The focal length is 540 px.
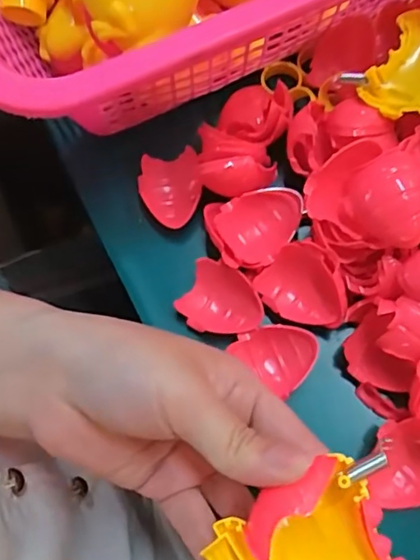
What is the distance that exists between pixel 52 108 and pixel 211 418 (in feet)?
0.499

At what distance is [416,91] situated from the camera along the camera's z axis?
0.891 ft

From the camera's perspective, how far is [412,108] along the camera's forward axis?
0.882ft

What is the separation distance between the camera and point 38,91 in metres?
0.245

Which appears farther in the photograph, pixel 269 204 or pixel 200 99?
pixel 200 99

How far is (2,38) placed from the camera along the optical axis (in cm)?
28.3

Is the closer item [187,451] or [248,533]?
[248,533]

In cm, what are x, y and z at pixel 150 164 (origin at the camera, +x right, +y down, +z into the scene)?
(-3.4, -6.6, 31.5)

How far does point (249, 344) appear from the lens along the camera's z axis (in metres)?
0.281

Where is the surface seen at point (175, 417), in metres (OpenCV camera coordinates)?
(-0.013, 0.052, 0.207)

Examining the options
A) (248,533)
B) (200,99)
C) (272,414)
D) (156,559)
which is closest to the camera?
(248,533)

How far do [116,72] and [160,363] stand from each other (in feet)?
0.425

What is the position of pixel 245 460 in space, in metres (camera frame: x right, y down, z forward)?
(0.013, 0.067, 0.201)

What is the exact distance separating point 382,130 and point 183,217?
0.115m

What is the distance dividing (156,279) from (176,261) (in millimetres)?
15

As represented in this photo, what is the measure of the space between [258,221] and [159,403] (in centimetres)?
12.3

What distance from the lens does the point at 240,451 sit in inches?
7.93

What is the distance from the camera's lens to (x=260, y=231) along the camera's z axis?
11.51 inches

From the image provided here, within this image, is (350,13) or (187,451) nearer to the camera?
(187,451)

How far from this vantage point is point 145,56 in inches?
9.57

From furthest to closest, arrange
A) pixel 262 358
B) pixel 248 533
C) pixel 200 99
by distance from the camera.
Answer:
1. pixel 200 99
2. pixel 262 358
3. pixel 248 533

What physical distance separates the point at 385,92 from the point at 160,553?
337mm

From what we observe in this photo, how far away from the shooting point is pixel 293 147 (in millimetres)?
282
